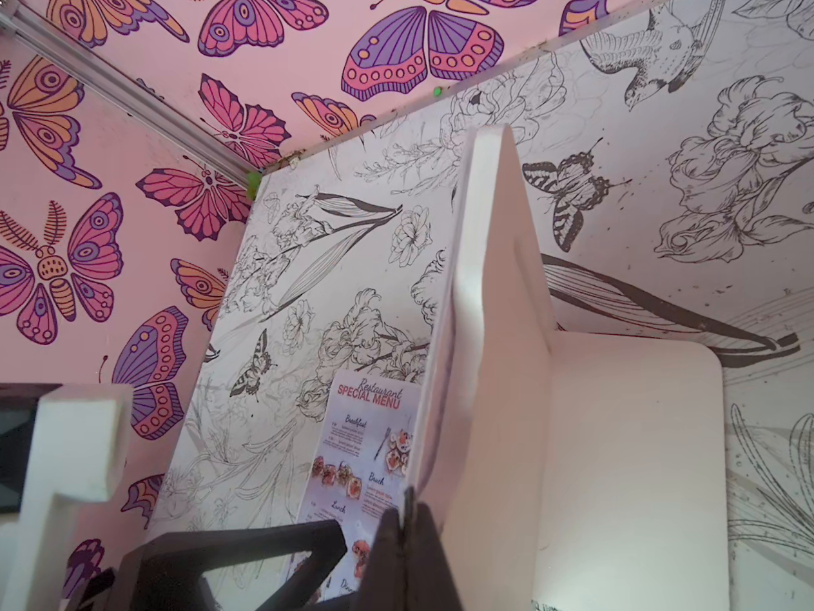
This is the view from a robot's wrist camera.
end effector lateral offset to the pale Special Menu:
Left by 40 mm.
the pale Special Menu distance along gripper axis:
216 mm.
